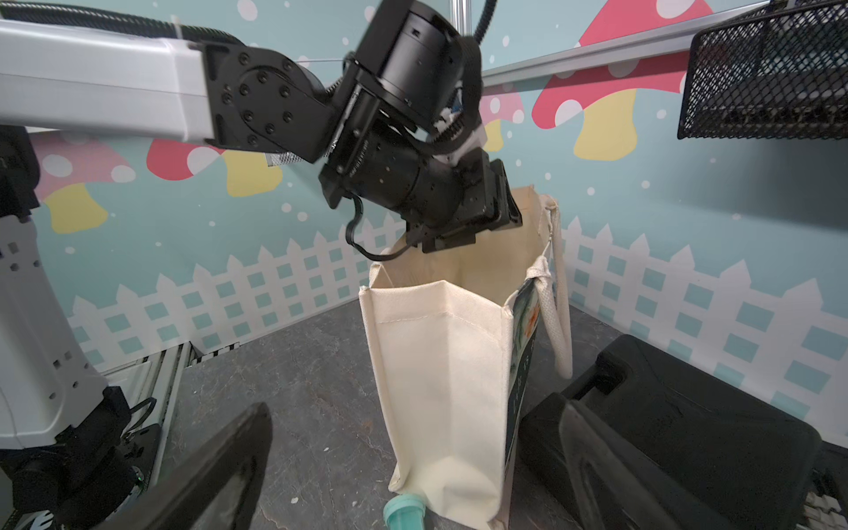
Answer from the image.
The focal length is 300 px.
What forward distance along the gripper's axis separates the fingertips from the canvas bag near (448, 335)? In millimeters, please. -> 130 mm.
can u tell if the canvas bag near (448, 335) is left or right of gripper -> Right.
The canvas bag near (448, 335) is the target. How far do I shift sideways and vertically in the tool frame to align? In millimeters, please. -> 25 mm to the right; 77 mm down.
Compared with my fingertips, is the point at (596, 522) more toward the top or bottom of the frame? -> Bottom.
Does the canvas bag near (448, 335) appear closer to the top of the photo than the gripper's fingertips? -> Yes.
